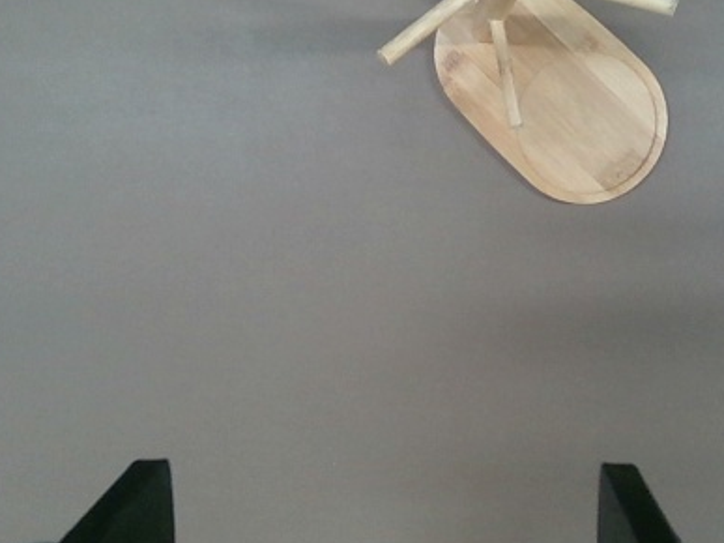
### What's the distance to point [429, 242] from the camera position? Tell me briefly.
Maybe 25.0 inches.

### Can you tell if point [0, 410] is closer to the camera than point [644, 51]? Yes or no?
no

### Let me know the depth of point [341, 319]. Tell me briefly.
Point [341, 319] sits about 25.7 inches away.

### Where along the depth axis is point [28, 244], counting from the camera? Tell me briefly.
Depth: 26.3 inches.

